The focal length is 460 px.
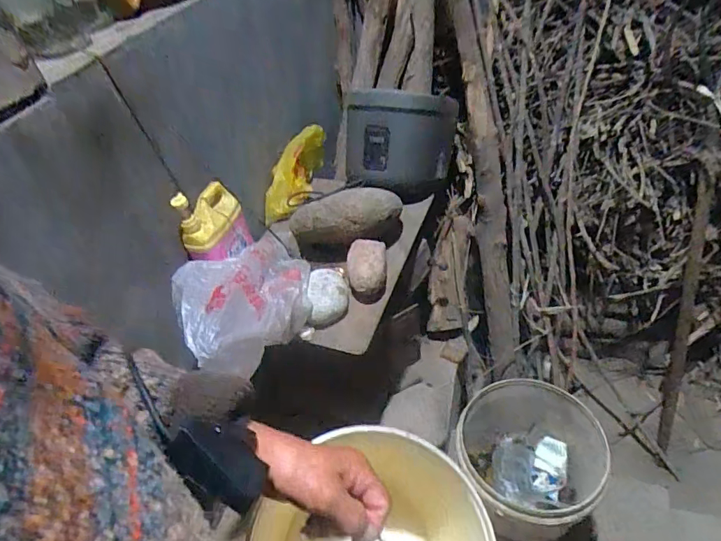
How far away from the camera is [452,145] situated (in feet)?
4.20

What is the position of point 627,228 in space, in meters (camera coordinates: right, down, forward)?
(0.815, -0.127, 1.411)

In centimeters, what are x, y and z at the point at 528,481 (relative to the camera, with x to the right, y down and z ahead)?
(37.4, 47.0, 102.9)

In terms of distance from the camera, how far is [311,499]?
0.34 meters

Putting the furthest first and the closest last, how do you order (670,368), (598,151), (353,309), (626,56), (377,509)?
(670,368)
(598,151)
(626,56)
(353,309)
(377,509)

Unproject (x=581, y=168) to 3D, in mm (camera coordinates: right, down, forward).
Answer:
(635, -294, 1328)

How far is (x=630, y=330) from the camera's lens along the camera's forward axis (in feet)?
5.84

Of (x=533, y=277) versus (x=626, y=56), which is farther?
(x=533, y=277)

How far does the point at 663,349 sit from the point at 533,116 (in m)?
1.10

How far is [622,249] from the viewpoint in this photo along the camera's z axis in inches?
57.44

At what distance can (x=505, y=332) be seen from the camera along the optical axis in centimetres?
141.6

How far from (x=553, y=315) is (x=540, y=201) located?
0.36 metres

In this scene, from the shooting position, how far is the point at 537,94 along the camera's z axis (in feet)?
4.15

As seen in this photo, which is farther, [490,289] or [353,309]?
[490,289]

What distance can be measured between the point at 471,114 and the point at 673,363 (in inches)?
49.15

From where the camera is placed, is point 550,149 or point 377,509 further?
point 550,149

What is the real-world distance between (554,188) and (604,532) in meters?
0.95

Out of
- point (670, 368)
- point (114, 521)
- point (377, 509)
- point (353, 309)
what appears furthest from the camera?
point (670, 368)

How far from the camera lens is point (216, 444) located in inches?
12.92

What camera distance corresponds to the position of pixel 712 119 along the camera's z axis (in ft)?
3.98

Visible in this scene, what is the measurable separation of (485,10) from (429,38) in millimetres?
187

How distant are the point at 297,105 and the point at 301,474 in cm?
109.0

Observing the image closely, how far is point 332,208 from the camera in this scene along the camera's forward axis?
1.00 metres
